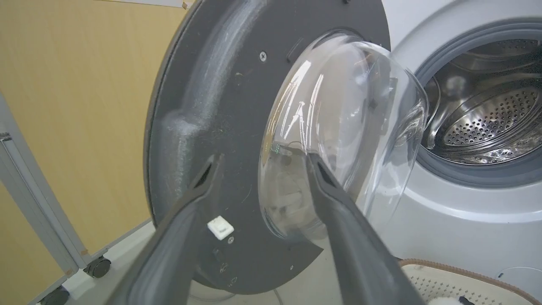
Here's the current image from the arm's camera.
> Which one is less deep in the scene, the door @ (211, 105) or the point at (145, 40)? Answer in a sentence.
Comparing the door @ (211, 105) with the point at (145, 40), the nearer to the camera is the door @ (211, 105).
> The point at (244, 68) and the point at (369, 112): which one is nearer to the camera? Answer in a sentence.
Between the point at (244, 68) and the point at (369, 112), the one closer to the camera is the point at (244, 68).
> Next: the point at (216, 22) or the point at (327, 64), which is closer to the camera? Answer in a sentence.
The point at (216, 22) and the point at (327, 64) differ in depth, and the closer of them is the point at (216, 22).
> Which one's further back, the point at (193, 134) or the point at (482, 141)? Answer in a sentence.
Out of the point at (193, 134) and the point at (482, 141), the one further from the camera is the point at (482, 141).
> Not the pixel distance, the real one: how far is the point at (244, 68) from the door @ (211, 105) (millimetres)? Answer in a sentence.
The distance of the point at (244, 68) from the door @ (211, 105) is about 42 millimeters.
